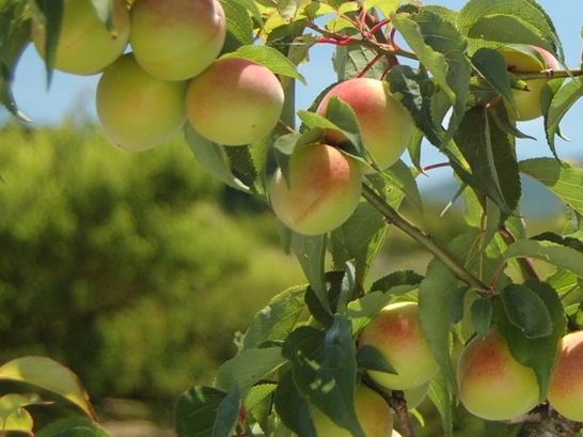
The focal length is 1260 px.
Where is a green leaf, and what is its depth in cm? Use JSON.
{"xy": [438, 315], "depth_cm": 58.0}
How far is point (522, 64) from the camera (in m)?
0.599
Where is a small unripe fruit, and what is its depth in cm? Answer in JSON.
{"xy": [85, 33], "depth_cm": 48.1}
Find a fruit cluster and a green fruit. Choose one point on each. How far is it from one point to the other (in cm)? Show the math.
Fruit cluster: pixel (164, 68), depth ≈ 50.2 cm
Green fruit: pixel (235, 102), depth ≈ 50.8 cm
Difference across the image ≈ 3.0 cm
Depth difference = 50.8 - 50.2 = 0.6 cm
Straight-line distance = √(difference across the image² + depth difference²) = √(3.0² + 0.6²) = 3.1 cm
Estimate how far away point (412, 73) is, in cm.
55.8
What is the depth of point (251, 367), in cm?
59.2
